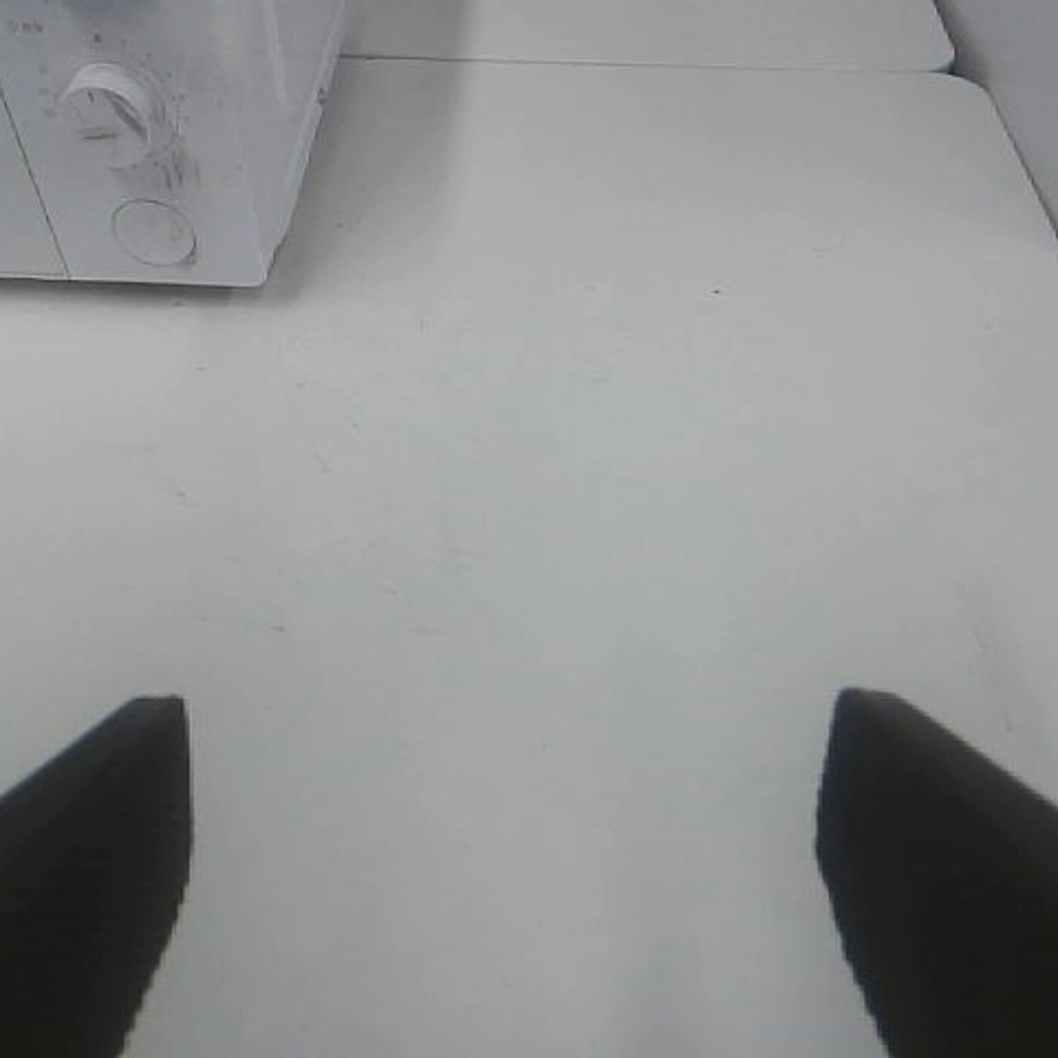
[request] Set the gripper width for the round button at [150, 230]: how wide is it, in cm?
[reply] 3.6
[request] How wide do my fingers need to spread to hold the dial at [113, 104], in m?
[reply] 0.037
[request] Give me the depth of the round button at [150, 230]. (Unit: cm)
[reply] 49.7
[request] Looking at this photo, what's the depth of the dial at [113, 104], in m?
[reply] 0.433
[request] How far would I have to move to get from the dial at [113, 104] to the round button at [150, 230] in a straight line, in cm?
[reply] 7.3
